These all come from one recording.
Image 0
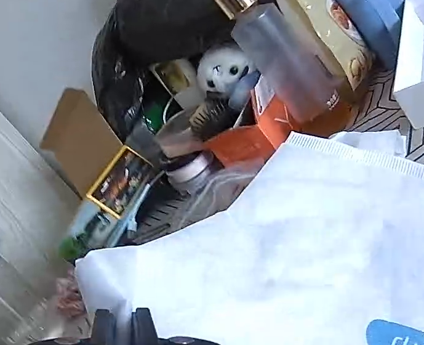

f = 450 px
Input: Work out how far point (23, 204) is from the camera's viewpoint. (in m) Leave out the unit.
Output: 1.05
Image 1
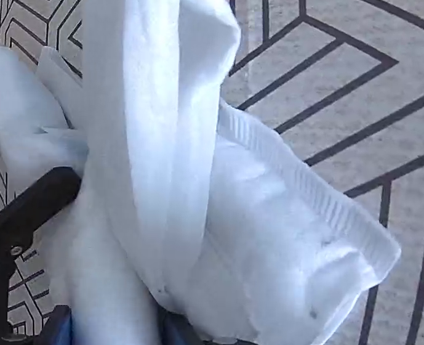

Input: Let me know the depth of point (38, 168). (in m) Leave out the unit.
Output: 0.19
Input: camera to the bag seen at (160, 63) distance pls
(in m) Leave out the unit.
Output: 0.11
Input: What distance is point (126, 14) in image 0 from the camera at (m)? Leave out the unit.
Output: 0.54
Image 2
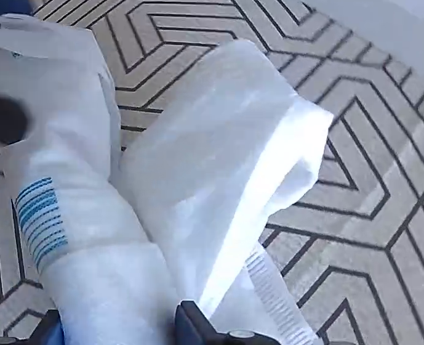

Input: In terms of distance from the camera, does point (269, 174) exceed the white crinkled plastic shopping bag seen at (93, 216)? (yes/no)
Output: Yes
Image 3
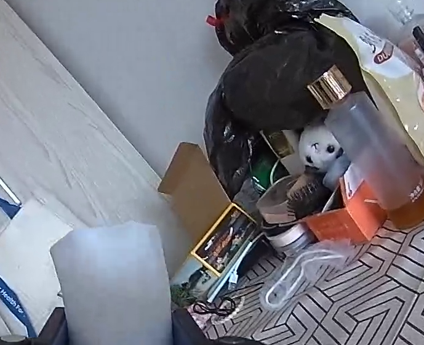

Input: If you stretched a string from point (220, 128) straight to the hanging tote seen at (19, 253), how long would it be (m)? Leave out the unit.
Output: 0.58
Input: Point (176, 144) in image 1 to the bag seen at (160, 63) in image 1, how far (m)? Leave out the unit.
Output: 0.02
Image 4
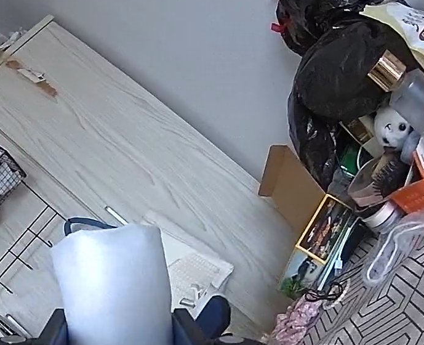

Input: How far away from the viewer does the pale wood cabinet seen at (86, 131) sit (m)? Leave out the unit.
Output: 1.25
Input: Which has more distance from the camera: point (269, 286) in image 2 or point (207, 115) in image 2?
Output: point (269, 286) in image 2
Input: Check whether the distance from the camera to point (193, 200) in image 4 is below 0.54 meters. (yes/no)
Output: No
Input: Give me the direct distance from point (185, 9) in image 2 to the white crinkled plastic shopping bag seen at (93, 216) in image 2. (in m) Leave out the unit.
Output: 0.21
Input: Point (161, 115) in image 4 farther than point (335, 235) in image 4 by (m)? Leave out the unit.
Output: 0.63
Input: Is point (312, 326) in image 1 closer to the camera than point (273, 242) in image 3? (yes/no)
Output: Yes
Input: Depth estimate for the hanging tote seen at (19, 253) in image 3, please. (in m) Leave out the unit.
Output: 0.94
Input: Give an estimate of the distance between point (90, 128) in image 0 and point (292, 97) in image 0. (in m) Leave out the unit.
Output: 0.33
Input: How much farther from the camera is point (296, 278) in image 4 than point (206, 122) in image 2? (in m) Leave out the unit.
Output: 0.56
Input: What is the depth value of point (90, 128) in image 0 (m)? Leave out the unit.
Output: 0.68
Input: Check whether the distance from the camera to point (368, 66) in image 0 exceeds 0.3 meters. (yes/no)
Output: Yes
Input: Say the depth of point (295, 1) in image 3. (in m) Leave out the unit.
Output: 0.57
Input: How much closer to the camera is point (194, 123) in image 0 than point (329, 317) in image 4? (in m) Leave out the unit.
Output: 0.09
